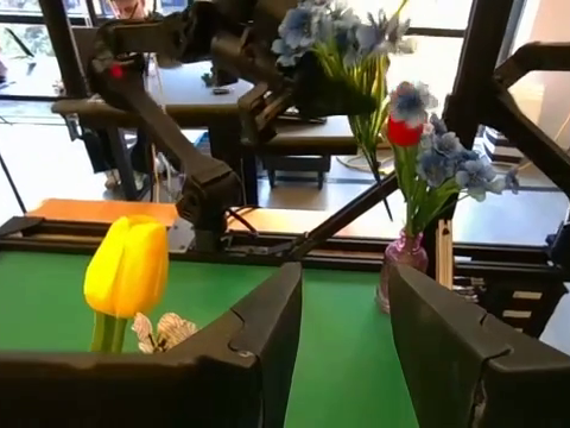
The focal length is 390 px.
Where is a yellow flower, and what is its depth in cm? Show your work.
Position in the image: (127, 272)
Edges: (115, 317), (142, 217)
Apparent size = sqrt((142 - 115)^2 + (317 - 217)^2) = 104 px
Physical size: about 4.5 cm
Depth = focal length * physical size / apparent size = 390 * 4.5 / 104 = 16.9 cm
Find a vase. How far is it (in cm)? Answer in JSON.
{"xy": [404, 253], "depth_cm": 51.6}
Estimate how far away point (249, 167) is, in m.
0.99
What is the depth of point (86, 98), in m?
0.91
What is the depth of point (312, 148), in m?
0.94
